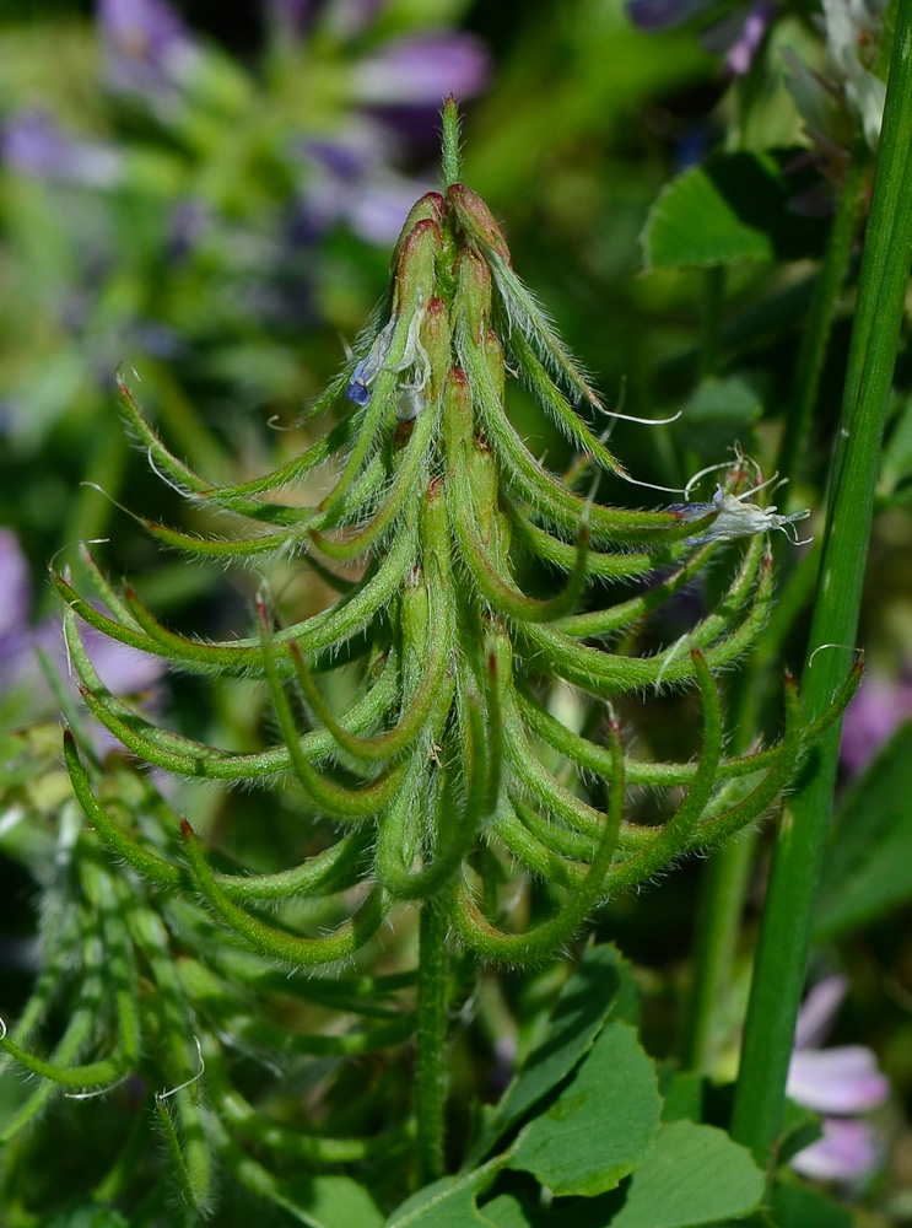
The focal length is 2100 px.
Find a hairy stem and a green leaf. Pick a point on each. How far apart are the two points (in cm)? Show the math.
Hairy stem: pixel (432, 1043), depth ≈ 12.1 cm
Green leaf: pixel (567, 1032), depth ≈ 12.9 cm
Gap in the image plane ≈ 0.8 cm
Depth gap = 12.9 − 12.1 = 0.8 cm
Distance = √(gap in the image plane² + depth gap²) = √(0.8² + 0.8²) = 1.1 cm
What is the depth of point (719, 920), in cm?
15.4
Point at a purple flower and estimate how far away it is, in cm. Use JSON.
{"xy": [835, 1089], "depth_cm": 16.8}
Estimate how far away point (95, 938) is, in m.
0.129
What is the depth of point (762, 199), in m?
0.149
